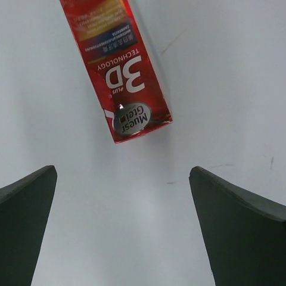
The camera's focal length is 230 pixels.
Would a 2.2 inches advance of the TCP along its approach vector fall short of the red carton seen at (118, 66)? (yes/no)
Yes.
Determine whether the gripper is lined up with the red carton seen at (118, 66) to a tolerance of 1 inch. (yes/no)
Yes.
